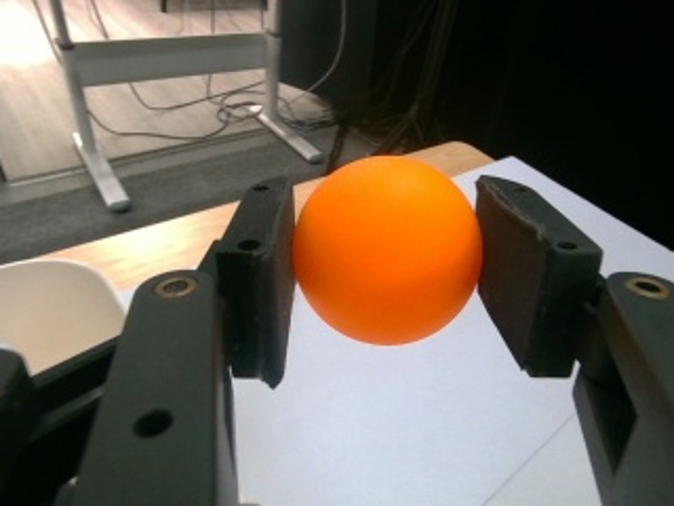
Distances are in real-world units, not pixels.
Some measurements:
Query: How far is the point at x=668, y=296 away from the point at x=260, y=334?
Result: about 0.07 m
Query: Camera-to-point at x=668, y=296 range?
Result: about 0.07 m
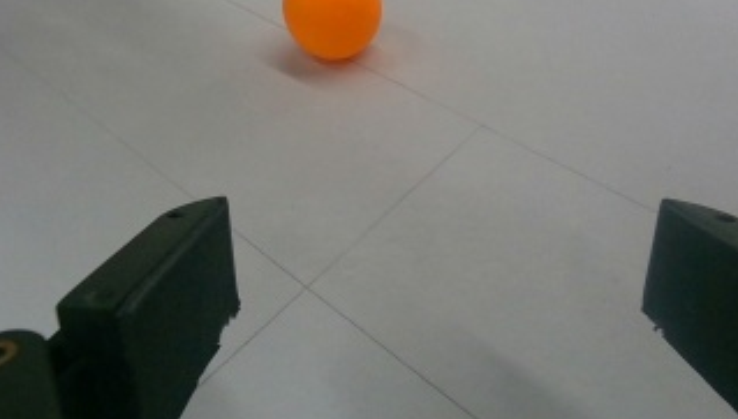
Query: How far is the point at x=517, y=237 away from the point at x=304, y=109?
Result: about 0.09 m
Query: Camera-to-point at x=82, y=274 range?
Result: about 0.15 m
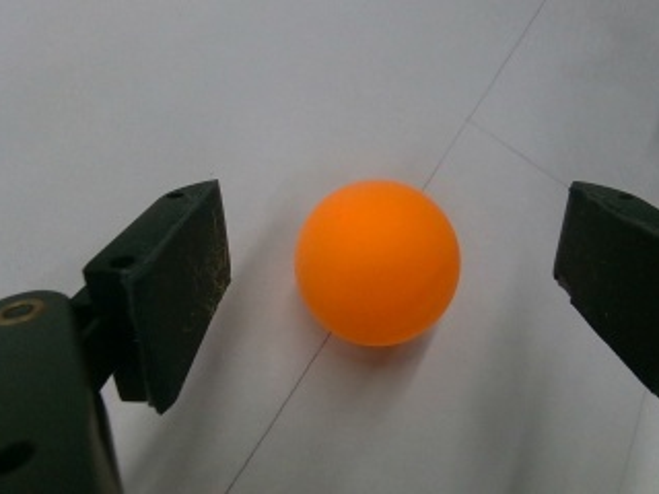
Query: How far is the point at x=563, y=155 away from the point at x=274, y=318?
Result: about 0.12 m
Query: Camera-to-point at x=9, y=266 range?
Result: about 0.11 m
